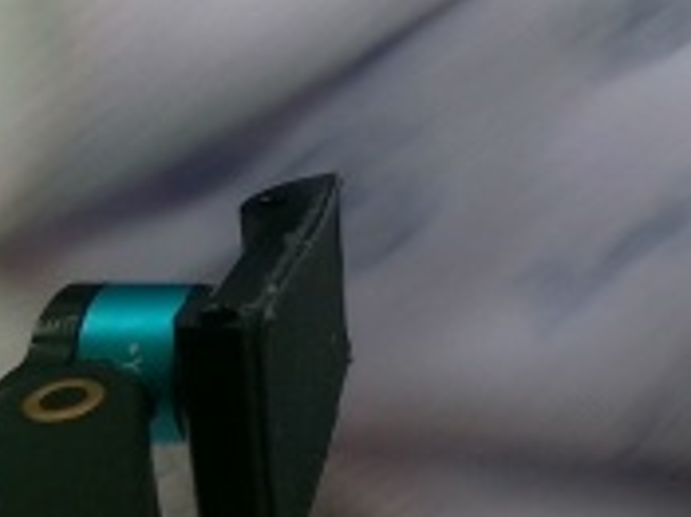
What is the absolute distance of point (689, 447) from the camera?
0.110 m

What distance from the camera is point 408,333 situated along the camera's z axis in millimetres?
125

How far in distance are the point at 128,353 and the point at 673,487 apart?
0.236 feet

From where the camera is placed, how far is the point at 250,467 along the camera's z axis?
7.8cm

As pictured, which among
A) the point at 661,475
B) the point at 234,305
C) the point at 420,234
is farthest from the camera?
the point at 420,234

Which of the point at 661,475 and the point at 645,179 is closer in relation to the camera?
the point at 661,475

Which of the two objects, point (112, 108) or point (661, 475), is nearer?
point (661, 475)

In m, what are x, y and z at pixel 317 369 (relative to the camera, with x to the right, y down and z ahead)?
(-0.003, 0.011, 0.092)

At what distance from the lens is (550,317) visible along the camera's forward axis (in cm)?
12.7

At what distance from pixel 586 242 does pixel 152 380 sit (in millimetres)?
83

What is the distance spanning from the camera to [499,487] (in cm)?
10.9

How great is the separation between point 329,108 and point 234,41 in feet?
0.070

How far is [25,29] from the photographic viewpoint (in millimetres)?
185

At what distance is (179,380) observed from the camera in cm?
8.0

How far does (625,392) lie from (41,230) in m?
0.095

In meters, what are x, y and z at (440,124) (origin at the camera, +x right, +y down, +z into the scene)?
(0.018, -0.025, 0.159)

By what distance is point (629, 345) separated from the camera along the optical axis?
12.1 centimetres

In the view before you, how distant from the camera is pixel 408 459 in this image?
4.38 inches

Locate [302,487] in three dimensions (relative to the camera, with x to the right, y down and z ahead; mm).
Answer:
(-4, 22, 86)

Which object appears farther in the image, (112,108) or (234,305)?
(112,108)

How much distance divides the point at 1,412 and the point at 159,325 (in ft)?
0.051

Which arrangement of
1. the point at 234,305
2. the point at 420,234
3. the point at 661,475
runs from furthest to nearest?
the point at 420,234 > the point at 661,475 > the point at 234,305

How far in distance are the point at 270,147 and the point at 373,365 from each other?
0.055 meters
